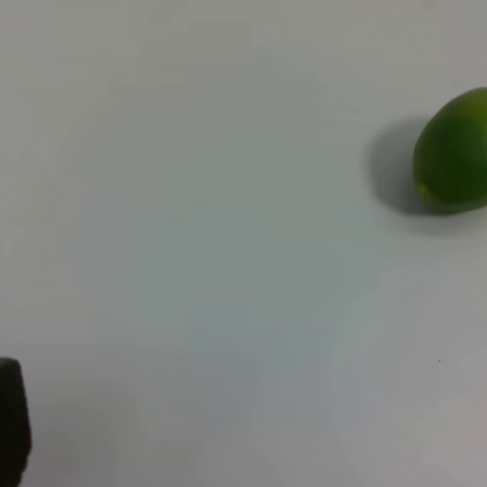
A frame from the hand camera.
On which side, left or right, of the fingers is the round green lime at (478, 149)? right
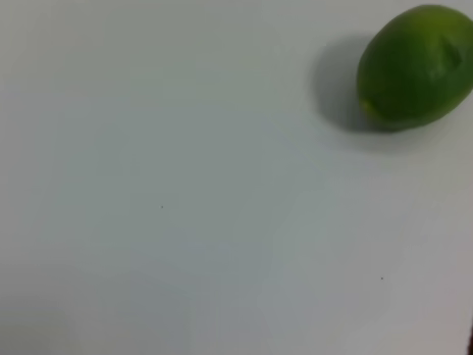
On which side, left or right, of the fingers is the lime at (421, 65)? right
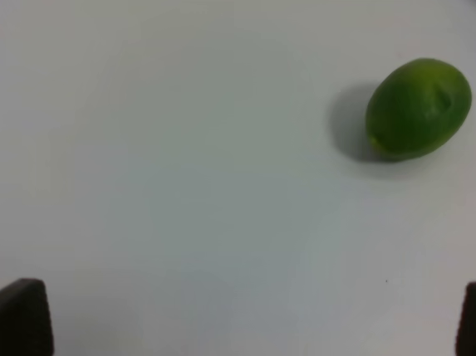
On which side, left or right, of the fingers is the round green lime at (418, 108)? right
